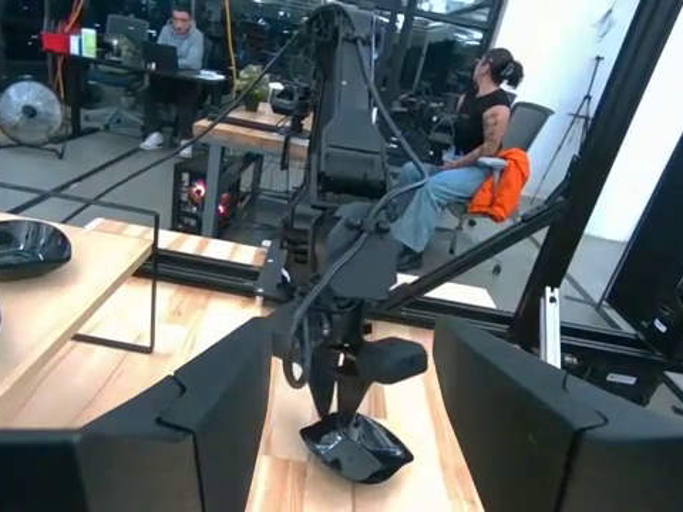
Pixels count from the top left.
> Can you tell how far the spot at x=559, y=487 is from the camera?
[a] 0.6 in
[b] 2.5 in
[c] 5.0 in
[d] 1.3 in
[b] 2.5 in
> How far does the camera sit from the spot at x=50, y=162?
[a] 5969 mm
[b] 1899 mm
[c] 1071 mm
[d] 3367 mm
[d] 3367 mm
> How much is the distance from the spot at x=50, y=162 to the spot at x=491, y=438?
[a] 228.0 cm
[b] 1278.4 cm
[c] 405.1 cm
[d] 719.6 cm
[c] 405.1 cm
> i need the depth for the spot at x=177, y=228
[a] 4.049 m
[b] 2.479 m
[b] 2.479 m
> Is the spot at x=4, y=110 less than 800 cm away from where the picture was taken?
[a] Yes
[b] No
[a] Yes
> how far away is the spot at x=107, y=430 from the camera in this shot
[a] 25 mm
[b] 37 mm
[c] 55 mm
[c] 55 mm
